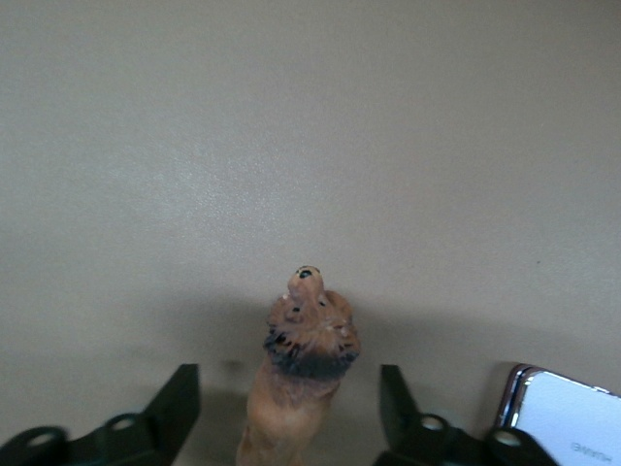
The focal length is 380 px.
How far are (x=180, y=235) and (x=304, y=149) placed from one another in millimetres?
75

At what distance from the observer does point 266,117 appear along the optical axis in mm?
192

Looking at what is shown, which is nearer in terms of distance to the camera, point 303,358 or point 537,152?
point 303,358

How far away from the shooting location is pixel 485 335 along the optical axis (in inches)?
7.53

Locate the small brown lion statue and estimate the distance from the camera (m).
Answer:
[303,375], 0.127 m

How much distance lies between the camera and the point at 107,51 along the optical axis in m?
0.188

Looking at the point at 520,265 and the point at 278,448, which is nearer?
the point at 278,448

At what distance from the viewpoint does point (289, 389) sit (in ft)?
0.430

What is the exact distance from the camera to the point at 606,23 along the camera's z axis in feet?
0.674

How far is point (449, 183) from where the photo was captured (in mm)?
195

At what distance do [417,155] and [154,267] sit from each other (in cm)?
14.4

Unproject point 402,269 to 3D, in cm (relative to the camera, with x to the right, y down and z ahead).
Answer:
(4.5, 1.6, 19.1)

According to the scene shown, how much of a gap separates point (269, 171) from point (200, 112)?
0.151 feet

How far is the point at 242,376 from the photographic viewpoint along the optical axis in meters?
0.183

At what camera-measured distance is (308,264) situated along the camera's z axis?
0.188 meters

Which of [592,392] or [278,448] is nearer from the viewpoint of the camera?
[278,448]

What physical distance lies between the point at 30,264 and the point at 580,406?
0.276 m

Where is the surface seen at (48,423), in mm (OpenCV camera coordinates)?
(-125, 88, 176)
